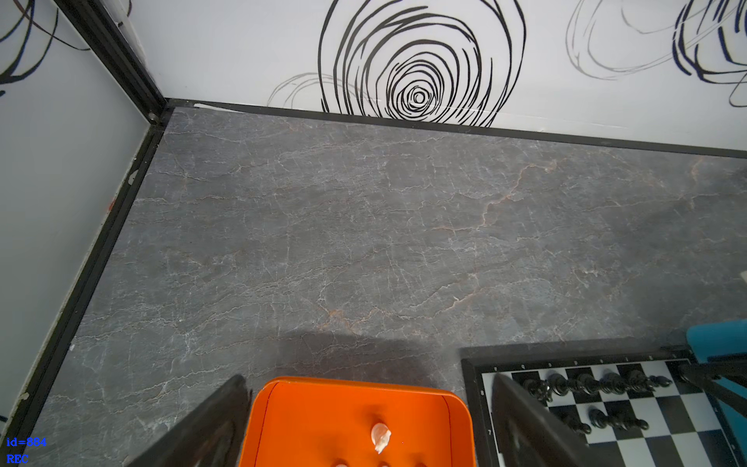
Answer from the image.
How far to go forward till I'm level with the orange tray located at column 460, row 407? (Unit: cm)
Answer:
8.3
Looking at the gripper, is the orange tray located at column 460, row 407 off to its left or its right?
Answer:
right
